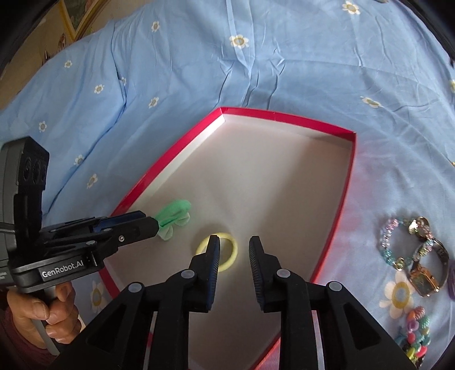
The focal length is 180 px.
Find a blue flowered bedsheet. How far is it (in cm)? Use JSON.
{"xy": [256, 57], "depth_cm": 31.4}
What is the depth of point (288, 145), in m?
0.206
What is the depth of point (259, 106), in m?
0.285
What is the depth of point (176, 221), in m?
0.170
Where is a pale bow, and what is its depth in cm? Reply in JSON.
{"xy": [173, 215], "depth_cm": 16.7}
